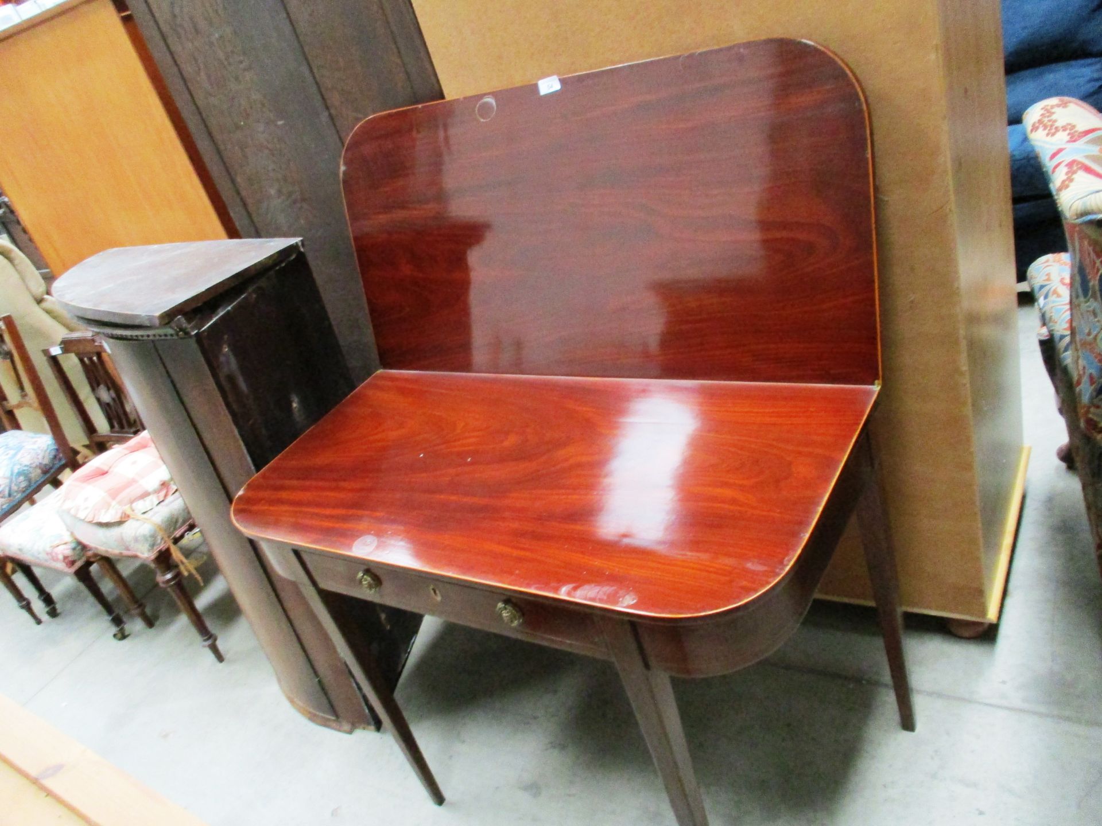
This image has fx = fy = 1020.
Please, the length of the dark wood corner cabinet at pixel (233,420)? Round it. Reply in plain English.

About 1.0 m, I think.

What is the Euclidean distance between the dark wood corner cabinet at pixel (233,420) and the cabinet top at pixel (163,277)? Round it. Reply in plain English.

About 0.3 m, straight-line.

